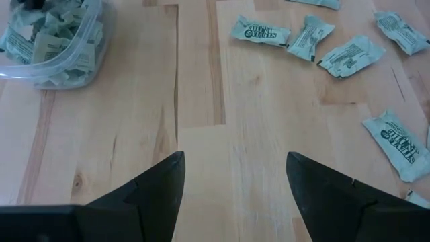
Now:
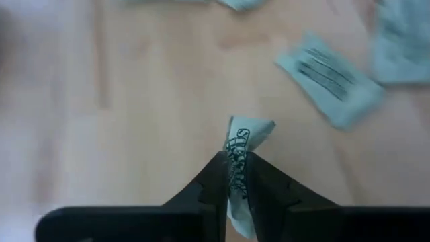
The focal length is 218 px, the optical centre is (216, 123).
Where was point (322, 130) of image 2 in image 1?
[393, 180]
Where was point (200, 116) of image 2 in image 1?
[302, 150]
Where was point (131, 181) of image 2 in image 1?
[242, 189]
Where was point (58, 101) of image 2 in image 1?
[174, 107]
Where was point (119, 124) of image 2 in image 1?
[232, 140]
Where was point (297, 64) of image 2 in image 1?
[379, 129]
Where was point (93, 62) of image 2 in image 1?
[208, 82]
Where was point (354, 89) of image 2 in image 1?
[418, 157]
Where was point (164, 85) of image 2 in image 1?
[273, 118]
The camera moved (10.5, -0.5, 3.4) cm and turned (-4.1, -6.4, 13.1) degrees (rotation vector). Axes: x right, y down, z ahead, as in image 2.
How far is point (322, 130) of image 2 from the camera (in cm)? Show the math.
Same point in image 1: (393, 180)
Lens distortion: small
Without the rotation = (393, 180) rotated by (4.1, 6.4, -13.1) degrees = (443, 121)
Shift in x = 443 − 322 = 121 px
Pixels from centre = 443 − 216 = 227 px
Depth = (focal length × move right − pixels from centre × move ahead) ÷ shift = (218 × 10.5 − 227 × 3.4) ÷ 121 = (2289 − 771.8) ÷ 121 = 1517.2 ÷ 121 = 12.5 cm
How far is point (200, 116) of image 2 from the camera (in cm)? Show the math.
Same point in image 1: (302, 150)
Lens distortion: small
Without the rotation = (302, 150) rotated by (4.1, 6.4, -13.1) degrees = (333, 111)
Shift in x = 333 − 200 = 133 px
Pixels from centre = 333 − 216 = 117 px
Depth = (focal length × move right − pixels from centre × move ahead) ÷ shift = (218 × 10.5 − 117 × 3.4) ÷ 133 = (2289 − 397.8) ÷ 133 = 1891.2 ÷ 133 = 14.2 cm
